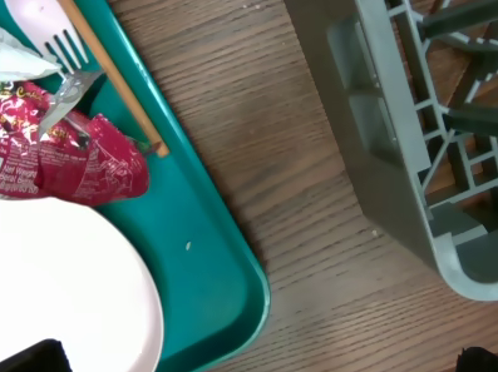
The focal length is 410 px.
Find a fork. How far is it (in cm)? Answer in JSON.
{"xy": [38, 13], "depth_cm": 21.6}
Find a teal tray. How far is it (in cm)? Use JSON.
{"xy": [210, 279], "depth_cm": 27.5}
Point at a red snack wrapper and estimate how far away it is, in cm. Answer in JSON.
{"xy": [79, 163], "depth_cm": 23.1}
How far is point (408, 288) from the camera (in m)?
0.29
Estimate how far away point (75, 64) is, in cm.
22.0
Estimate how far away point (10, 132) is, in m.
0.22
